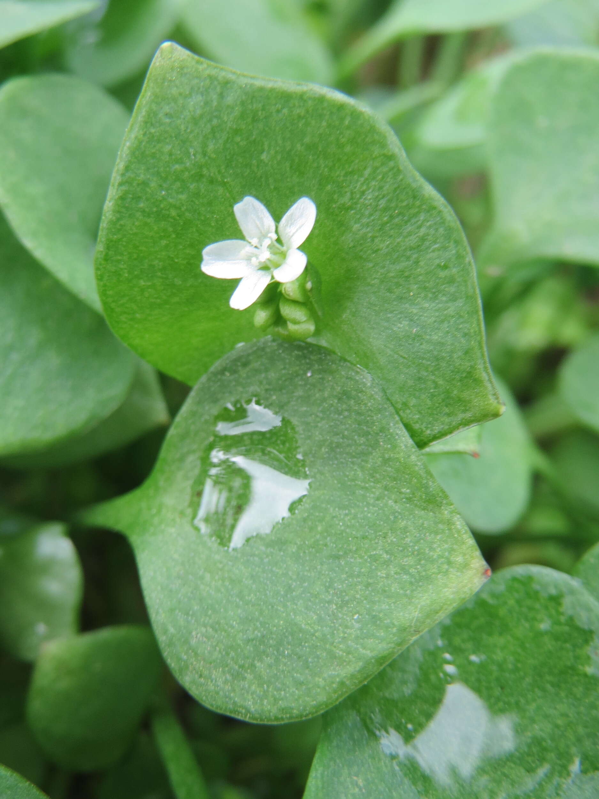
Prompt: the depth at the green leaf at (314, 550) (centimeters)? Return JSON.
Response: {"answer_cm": 7.0}

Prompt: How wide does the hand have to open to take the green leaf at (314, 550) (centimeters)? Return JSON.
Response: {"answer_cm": 2.6}

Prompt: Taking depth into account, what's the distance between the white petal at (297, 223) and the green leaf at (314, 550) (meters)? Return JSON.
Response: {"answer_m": 0.022}

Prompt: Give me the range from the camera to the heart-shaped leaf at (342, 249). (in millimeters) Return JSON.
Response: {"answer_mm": 71}

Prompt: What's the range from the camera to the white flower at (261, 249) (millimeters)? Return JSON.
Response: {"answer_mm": 70}

